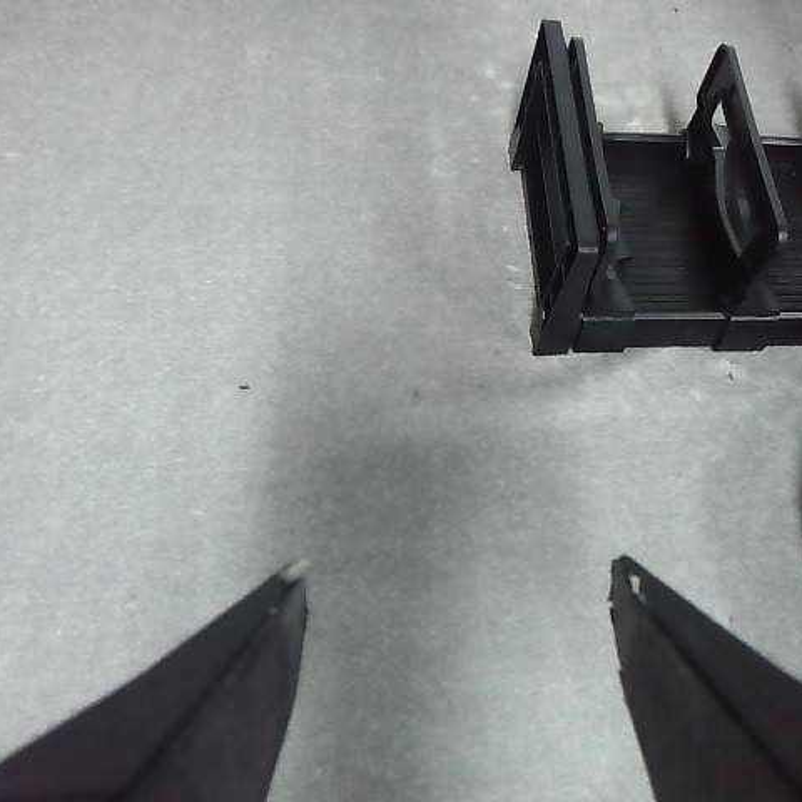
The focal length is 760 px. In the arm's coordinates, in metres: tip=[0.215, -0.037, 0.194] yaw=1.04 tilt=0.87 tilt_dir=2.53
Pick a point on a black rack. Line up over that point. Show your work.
Black rack: pixel (714, 251)
Going straight down, the gripper lands at: (417, 717)
Error right in the image: about 0.137 m
Error up in the image: about 0.208 m
Image right, in the arm's axes = (cos(yaw), sin(yaw)) = (cos(1.04), sin(1.04)) = (0.506, 0.862)
Image up, in the arm's axes = (-sin(yaw), cos(yaw)) = (-0.862, 0.506)
Move = error right * image right + error up * image up = 0.137 * (0.506, 0.862) + 0.208 * (-0.862, 0.506) = (-0.110, 0.223) m
Goal = tip + move = (0.215, -0.037) + (-0.110, 0.223) = (0.105, 0.186) m
Distance to move = sqrt((-0.110)^2 + 0.223^2) = 0.249 m
Lined up to begin with (within 0.02 m)? 0.249 >= 0.02, so no
